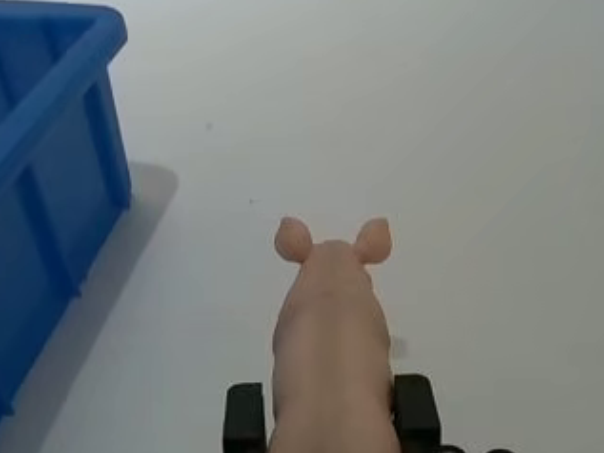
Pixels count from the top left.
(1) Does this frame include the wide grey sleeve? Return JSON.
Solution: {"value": false}
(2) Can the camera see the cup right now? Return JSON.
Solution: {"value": false}
